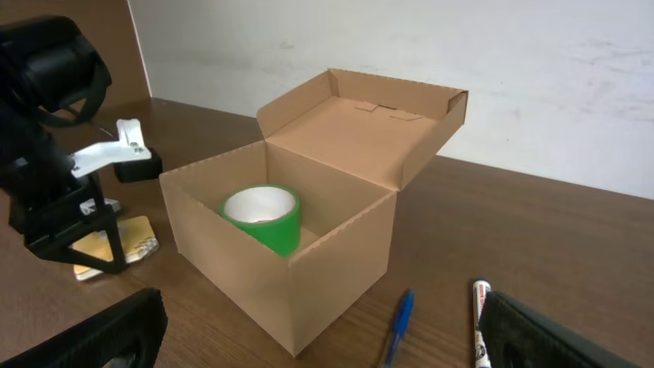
> Does reaching the green tape roll mean moving the hand left or right?
left
> If I wanted my jaws lined up with the blue pen, how far would I slide sideways? Report lengths in centimetres.
6.6 right
> Operator check: the box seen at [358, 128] left or right of TCP?
right
> The blue pen: still ahead of the fingertips after they advance 19 centimeters in the direction they face?
No.
